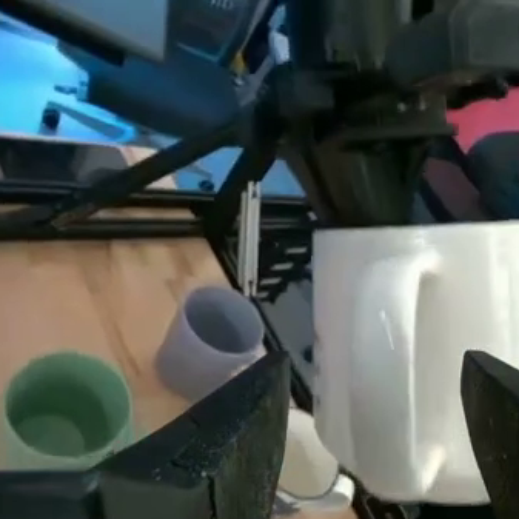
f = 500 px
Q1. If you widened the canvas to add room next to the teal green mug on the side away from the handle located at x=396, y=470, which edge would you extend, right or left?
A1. Left

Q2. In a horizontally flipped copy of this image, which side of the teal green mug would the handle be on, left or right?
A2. Left

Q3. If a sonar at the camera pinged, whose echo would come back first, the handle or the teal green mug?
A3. The handle

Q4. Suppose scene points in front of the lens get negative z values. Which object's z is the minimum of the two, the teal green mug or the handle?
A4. The teal green mug

